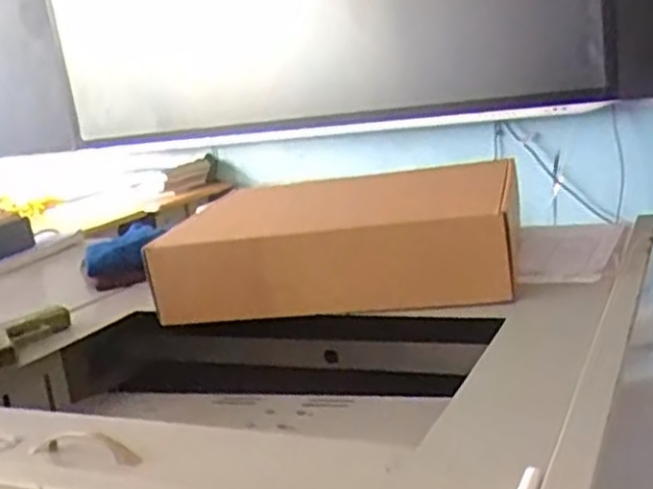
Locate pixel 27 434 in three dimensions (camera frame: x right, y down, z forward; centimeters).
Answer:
(-20.3, 12.9, 51.5)

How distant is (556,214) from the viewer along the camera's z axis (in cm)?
192.2

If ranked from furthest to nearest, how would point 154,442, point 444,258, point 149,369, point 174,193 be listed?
point 174,193 > point 149,369 > point 444,258 > point 154,442

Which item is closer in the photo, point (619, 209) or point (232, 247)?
point (232, 247)

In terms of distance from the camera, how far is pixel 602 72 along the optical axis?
5.227 ft

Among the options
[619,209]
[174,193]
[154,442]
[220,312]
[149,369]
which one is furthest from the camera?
[174,193]

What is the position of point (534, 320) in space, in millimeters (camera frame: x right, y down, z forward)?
(177, 65, 635)

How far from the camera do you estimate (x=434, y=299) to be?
0.66m

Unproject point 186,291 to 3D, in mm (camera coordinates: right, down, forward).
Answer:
(-133, 44, 720)

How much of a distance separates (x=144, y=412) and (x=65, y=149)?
6.389ft

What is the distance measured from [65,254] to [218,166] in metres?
1.27

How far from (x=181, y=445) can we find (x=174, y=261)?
0.888ft

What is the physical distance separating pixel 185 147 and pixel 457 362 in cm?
175.3

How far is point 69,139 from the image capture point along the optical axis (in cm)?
242.6

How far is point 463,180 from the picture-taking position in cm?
84.0

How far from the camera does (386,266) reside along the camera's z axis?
2.161 ft

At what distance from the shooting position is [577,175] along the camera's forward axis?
6.005 ft

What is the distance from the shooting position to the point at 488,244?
629 millimetres

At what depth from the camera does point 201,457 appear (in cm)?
44.9

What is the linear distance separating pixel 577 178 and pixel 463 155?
36.4 centimetres

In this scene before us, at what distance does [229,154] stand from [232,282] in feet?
5.60

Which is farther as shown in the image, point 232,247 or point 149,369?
point 149,369

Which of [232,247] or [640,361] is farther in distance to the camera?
[640,361]
